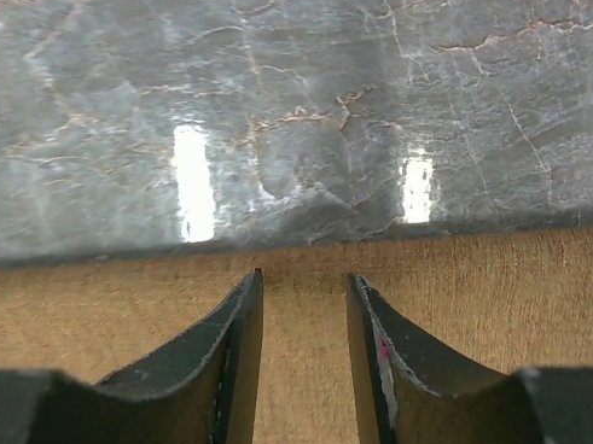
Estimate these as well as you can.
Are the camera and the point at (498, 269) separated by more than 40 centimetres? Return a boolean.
false
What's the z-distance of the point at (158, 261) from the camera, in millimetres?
176 millimetres
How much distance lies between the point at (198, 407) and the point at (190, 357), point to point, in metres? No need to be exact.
0.02 metres
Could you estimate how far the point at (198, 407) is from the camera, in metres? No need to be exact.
0.06 metres
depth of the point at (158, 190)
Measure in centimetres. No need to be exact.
17 centimetres
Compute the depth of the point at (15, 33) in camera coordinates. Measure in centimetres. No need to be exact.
16 centimetres
